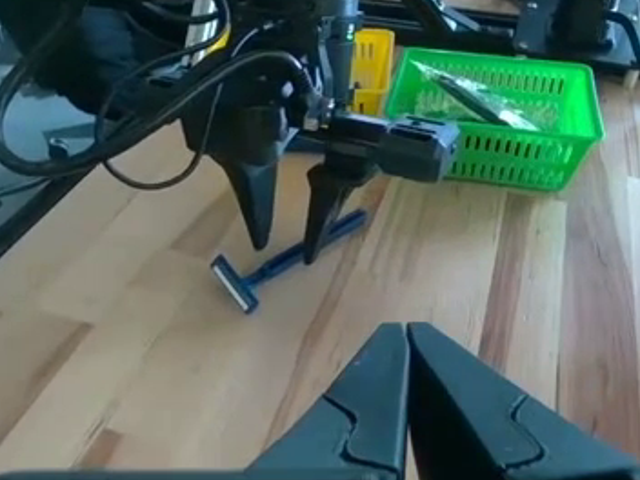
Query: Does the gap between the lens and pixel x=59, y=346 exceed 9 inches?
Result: yes
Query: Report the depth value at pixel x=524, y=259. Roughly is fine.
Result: about 15 inches
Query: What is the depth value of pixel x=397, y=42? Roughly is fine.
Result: about 25 inches
